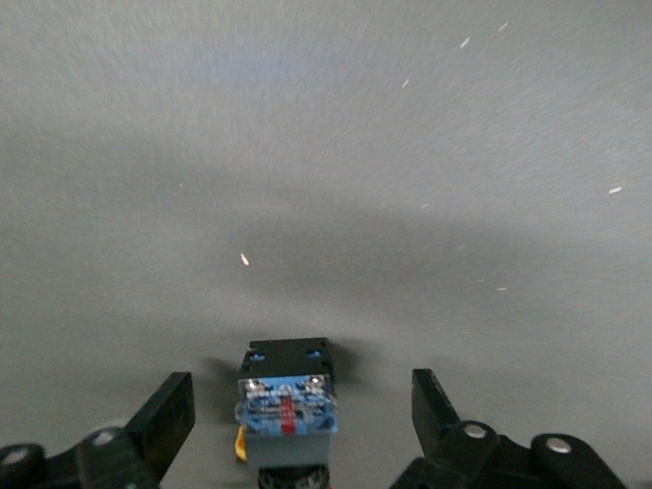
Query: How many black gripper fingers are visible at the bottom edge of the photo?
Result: Two gripper fingers.
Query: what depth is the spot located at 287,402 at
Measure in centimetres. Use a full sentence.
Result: The distance from the camera to the spot located at 287,402 is 13.3cm.
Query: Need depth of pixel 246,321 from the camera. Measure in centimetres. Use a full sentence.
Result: Looking through the camera, pixel 246,321 is about 16.0cm away.
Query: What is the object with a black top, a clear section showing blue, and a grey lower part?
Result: It appears to be a small electrical component, such as a relay or a switch contact block.
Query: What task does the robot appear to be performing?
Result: Apparently positioning the gripper to grasp a small component.
